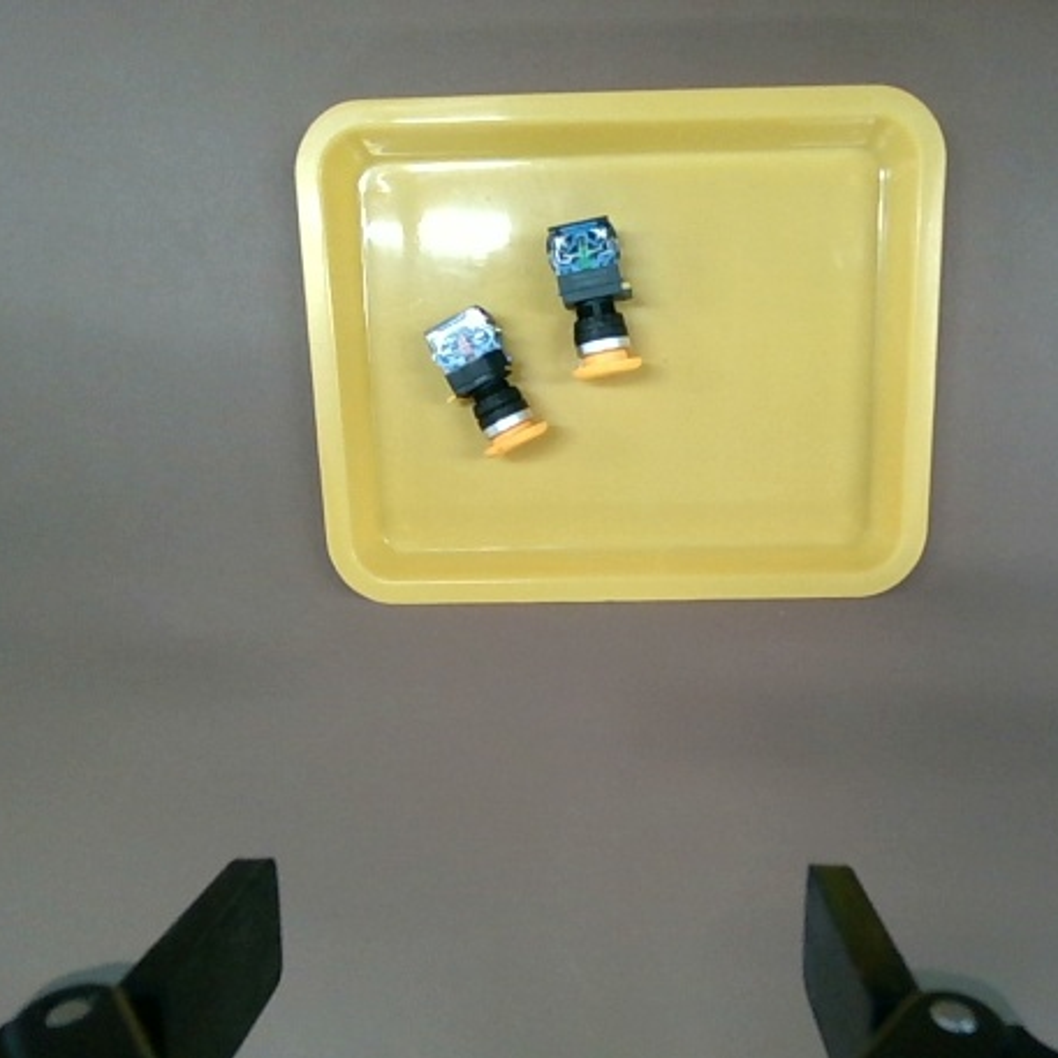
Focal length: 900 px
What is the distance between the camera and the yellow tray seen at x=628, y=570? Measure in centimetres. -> 51.4
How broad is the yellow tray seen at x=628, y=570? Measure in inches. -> 13.2
